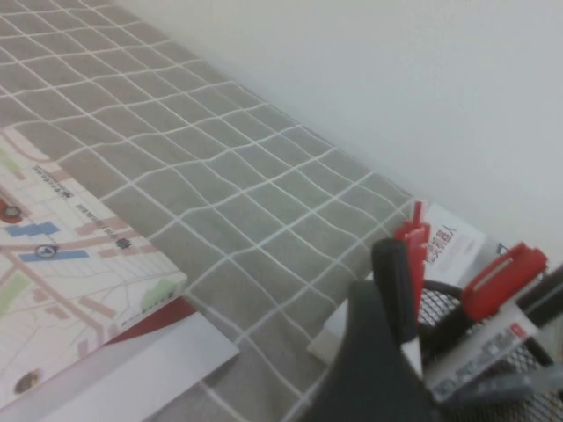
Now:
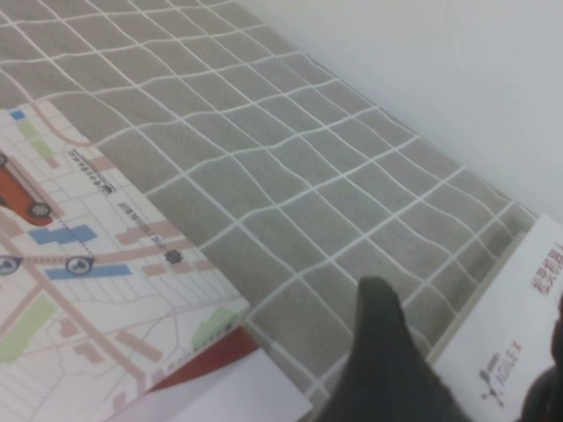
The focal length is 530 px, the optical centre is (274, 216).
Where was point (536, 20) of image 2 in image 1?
[417, 47]
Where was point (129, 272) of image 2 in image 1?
[87, 256]
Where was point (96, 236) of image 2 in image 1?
[58, 229]
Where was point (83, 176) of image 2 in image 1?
[45, 185]
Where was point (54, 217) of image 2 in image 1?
[24, 217]
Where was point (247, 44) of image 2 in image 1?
[185, 76]
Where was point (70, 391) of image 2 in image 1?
[44, 340]
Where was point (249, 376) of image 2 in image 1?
[188, 331]
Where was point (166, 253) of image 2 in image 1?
[117, 241]
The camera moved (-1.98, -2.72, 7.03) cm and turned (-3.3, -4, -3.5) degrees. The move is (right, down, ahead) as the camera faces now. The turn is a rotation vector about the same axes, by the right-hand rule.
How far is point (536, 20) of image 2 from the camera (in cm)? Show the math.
Match in image 1: (417, 47)
Lens distortion: small
Without the rotation = (417, 47) rotated by (3.3, 4, 3.5) degrees = (472, 19)
Shift in x = 472 - 536 = -64 px
Pixels from centre = 472 - 274 = 198 px
Depth = (focal length * move right - pixels from centre * move ahead) / shift = (530 * (-1.98) - 198 * 7.03) / (-64) = (-1049.4 - 1391.94) / (-64) = -2441.34 / (-64) = 38.1 cm
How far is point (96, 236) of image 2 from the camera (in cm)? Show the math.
Match in image 1: (58, 229)
Lens distortion: small
Without the rotation = (58, 229) rotated by (3.3, 4, 3.5) degrees = (100, 187)
Shift in y = 187 - 236 = -49 px
Pixels from centre = 187 - 216 = -29 px
Depth = (focal length * move down - pixels from centre * move ahead) / shift = (530 * (-2.72) - (-29) * 7.03) / (-49) = (-1441.6 - (-203.87)) / (-49) = -1237.73 / (-49) = 25.3 cm
